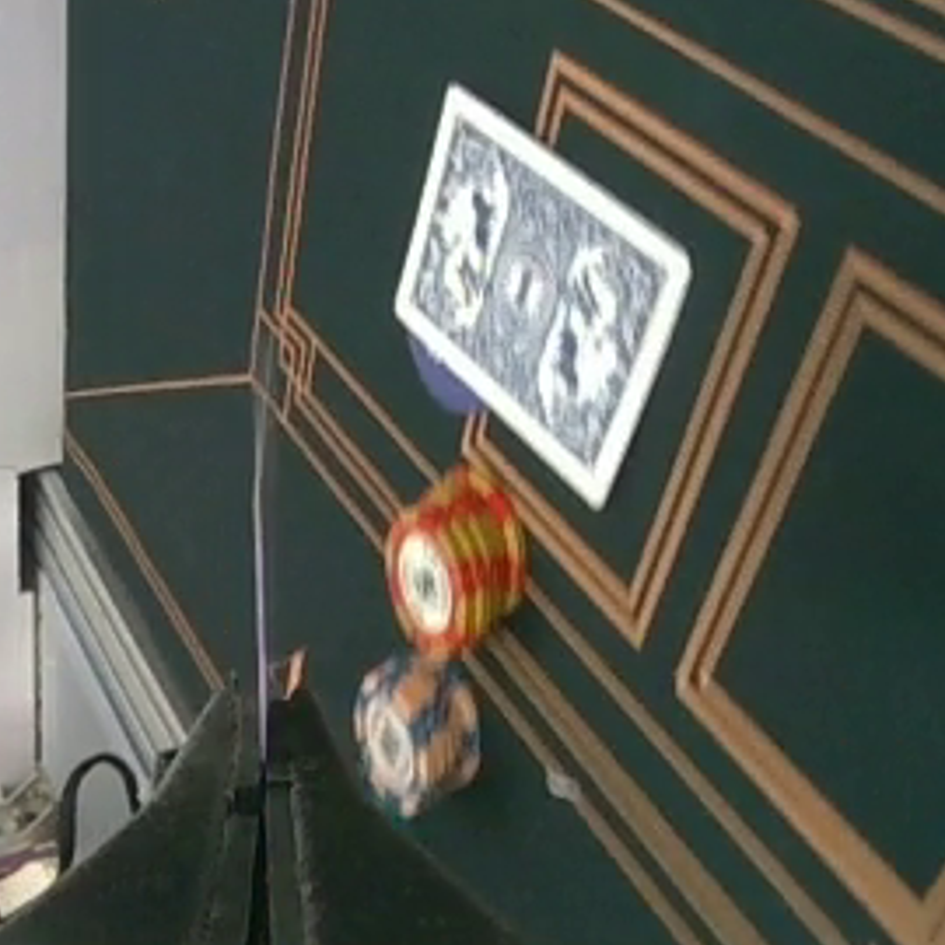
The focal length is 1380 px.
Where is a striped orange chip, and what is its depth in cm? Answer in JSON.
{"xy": [456, 558], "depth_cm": 35.0}
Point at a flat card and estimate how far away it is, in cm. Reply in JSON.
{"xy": [547, 295], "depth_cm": 31.4}
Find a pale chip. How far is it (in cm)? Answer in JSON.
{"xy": [411, 729], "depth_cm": 38.4}
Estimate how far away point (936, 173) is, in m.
0.22
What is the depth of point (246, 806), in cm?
10.7
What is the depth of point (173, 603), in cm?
61.4
